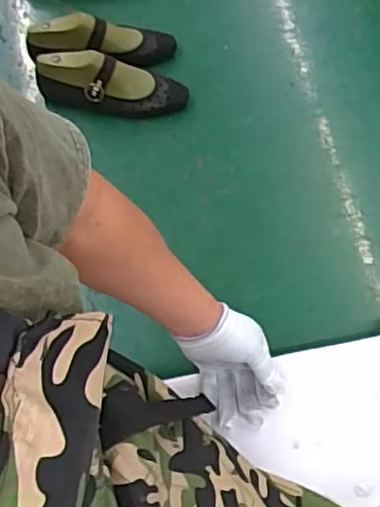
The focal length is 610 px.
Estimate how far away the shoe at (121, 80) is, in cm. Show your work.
Opposite edges: (35, 68), (189, 99)
Actual size parallel to the image plane ≈ 25.1 cm
Size in the image = √((189 - 35)² + (99 - 68)²) = 157 px
Distance = focal length · actual size / size in the image = 610 · 25.1 / 157 = 97.5 cm
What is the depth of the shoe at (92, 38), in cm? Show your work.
Opposite edges: (26, 33), (177, 44)
Actual size parallel to the image plane ≈ 25.2 cm
Size in the image = √((177 - 26)² + (44 - 33)²) = 151 px
Distance = focal length · actual size / size in the image = 610 · 25.2 / 151 = 101.8 cm
